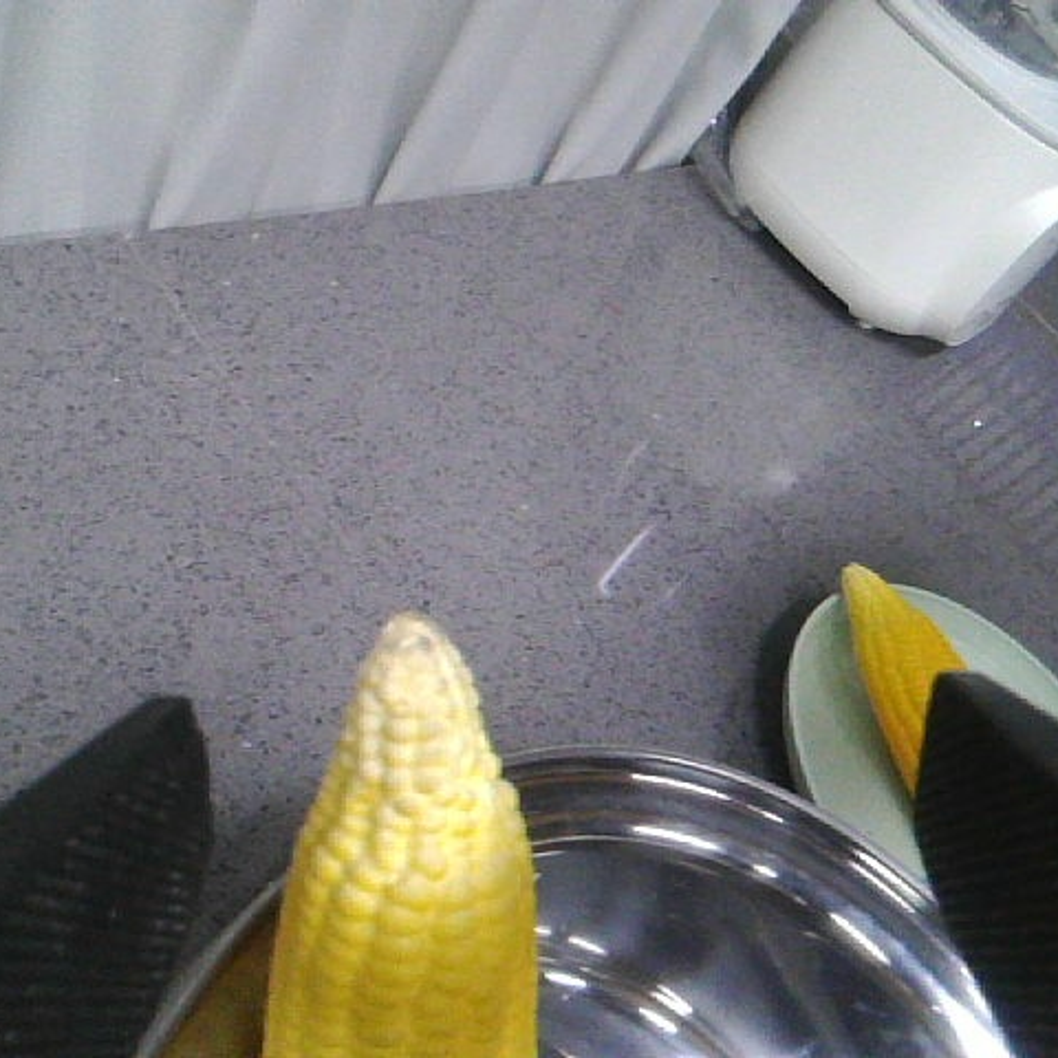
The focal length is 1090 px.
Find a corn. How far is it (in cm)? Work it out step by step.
Pixel: (406, 942)
Edge pixels: (300, 836), (525, 836)
Size in pixels = 525 − 300 = 225 px
True size ≈ 3.4 cm
Depth = focal length × true size / size in pixels = 1090 × 3.4 / 225 = 16.5 cm
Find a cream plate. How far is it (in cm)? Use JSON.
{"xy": [843, 770], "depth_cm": 45.4}
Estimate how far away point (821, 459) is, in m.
0.610
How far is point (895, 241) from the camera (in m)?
0.664
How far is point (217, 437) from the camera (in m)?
0.421
